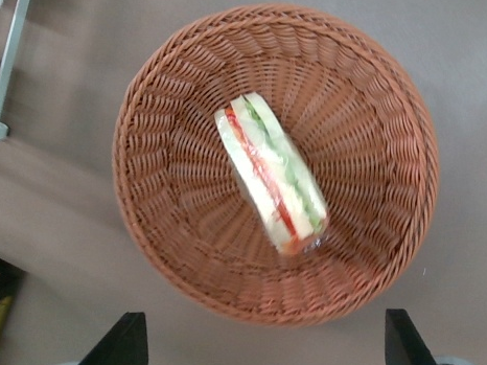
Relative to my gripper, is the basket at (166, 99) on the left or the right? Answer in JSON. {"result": "left"}
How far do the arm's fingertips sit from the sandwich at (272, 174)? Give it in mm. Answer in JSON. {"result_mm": 163}
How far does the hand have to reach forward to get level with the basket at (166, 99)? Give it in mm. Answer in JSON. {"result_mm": 238}
